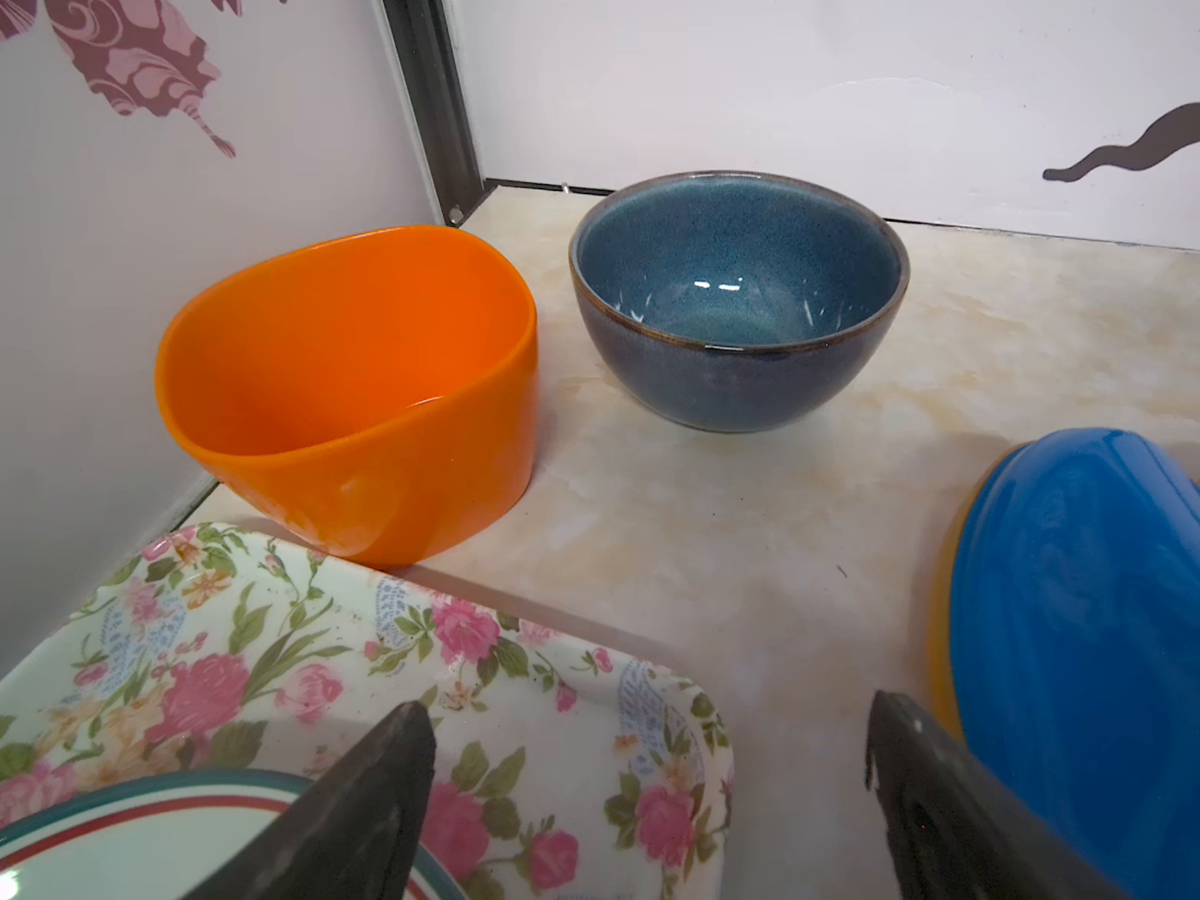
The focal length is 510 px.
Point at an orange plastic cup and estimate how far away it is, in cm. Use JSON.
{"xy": [344, 375], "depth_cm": 22.4}
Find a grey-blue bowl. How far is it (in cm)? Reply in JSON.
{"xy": [738, 276], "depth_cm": 27.4}
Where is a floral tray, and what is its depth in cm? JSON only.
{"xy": [242, 649], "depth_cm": 17.1}
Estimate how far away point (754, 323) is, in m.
0.268
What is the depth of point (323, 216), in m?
0.335
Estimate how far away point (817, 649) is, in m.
0.174
